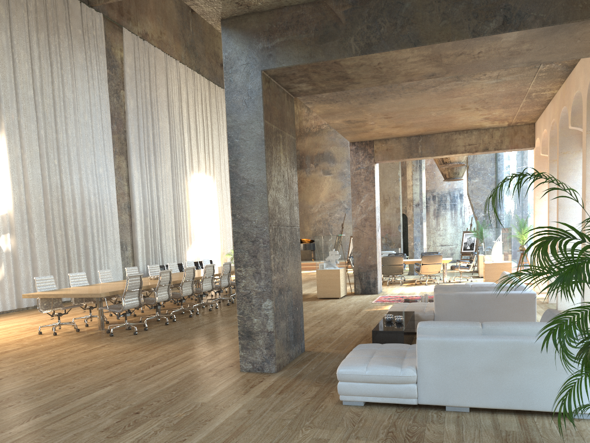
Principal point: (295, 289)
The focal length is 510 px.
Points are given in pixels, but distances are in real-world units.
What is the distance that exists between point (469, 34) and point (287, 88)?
215cm

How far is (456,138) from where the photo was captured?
472 inches

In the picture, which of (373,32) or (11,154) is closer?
(373,32)

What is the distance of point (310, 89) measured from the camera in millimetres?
6076

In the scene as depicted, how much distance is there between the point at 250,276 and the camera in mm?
5636

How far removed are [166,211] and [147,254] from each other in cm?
210

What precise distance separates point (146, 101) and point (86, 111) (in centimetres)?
332

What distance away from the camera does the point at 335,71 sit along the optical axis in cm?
549

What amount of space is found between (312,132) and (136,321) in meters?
19.2

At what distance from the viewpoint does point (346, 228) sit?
2678 centimetres

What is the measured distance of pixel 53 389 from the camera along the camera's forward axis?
17.7 feet

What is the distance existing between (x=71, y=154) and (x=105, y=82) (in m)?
3.08

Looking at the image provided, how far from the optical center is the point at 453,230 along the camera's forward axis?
25070 millimetres

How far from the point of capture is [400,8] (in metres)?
4.87

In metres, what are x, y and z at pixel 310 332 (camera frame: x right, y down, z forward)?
(0.25, 0.67, 8.05)

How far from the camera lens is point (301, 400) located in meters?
4.65

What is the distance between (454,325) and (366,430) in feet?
3.80

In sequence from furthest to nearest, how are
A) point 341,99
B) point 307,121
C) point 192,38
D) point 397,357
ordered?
point 307,121 → point 192,38 → point 341,99 → point 397,357

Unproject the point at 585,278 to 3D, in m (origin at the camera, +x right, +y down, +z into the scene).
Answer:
(1.66, -0.06, 2.89)

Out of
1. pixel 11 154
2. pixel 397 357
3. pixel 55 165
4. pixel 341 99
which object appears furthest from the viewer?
pixel 55 165

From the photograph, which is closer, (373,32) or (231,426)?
(231,426)

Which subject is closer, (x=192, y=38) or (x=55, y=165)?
(x=55, y=165)

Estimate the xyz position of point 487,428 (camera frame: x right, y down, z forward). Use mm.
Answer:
(1446, 1036, 3799)
